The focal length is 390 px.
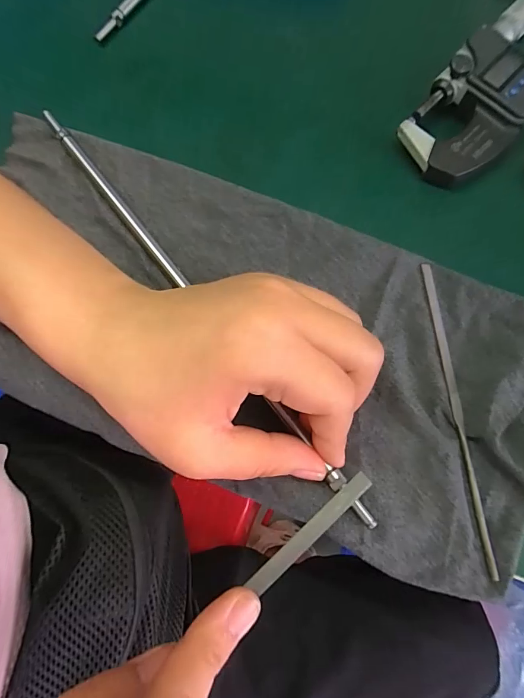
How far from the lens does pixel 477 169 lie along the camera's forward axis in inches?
8.08

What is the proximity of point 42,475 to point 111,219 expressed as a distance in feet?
0.644

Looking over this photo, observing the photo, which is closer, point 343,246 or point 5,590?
point 343,246

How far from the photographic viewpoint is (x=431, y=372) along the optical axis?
0.582ft

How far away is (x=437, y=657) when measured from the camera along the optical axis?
12.87 inches

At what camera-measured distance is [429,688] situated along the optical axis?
1.047 ft

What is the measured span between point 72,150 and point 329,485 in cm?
22.7

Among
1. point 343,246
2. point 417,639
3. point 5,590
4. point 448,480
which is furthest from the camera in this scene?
point 417,639

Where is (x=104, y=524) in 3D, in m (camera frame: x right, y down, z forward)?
(-0.103, 0.115, 0.264)

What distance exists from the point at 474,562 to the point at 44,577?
241mm

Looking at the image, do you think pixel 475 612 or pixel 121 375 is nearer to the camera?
pixel 121 375

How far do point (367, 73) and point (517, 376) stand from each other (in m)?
0.458

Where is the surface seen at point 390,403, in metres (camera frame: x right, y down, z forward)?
(0.059, 0.025, 0.175)

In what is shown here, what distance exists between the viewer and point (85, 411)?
0.185 m

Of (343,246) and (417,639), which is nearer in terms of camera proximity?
(343,246)

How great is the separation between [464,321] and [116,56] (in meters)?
0.546

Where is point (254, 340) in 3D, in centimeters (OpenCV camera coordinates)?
(-0.2, -0.3, 12.4)

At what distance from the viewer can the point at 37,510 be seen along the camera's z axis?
27.3 centimetres

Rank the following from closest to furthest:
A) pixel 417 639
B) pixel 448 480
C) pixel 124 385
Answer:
pixel 124 385 < pixel 448 480 < pixel 417 639

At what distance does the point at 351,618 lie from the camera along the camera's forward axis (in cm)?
34.1

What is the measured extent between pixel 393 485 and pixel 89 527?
20.1 centimetres

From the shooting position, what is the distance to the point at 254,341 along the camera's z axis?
0.406 ft

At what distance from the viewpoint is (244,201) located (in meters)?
0.209
